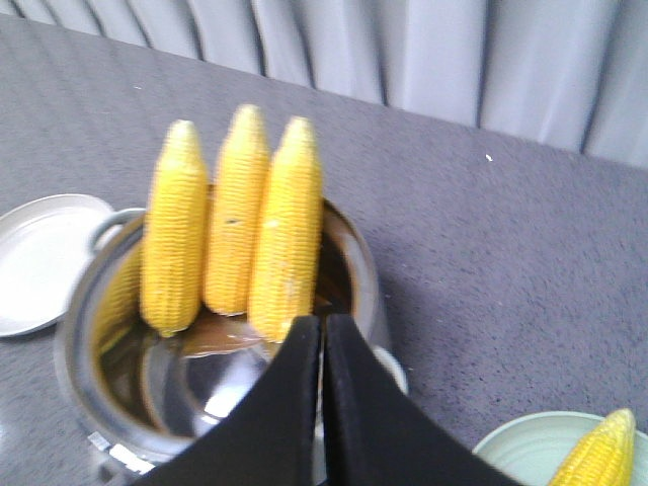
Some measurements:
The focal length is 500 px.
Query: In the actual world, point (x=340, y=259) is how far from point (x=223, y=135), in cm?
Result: I'd say 38.2 centimetres.
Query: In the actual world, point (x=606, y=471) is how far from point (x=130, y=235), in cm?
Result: I'd say 39.4 centimetres.
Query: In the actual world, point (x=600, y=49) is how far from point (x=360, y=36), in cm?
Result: I'd say 26.7 centimetres.
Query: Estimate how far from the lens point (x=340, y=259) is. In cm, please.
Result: Depth: 39.2 centimetres.
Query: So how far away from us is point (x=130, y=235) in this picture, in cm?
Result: 42.0 centimetres from the camera.
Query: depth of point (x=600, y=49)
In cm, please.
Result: 48.5 centimetres.
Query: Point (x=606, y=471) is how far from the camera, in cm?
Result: I'd estimate 33.4 centimetres.
